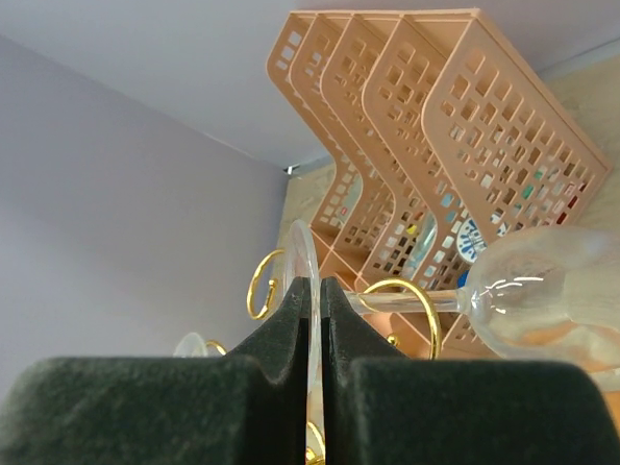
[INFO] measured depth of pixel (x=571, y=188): 41.4 cm.
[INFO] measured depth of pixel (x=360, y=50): 42.3 cm.
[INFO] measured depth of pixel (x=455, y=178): 32.9 cm.
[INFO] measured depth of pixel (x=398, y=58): 35.2 cm.
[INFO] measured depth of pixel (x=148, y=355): 76.4 cm.
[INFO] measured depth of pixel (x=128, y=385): 3.3 cm.
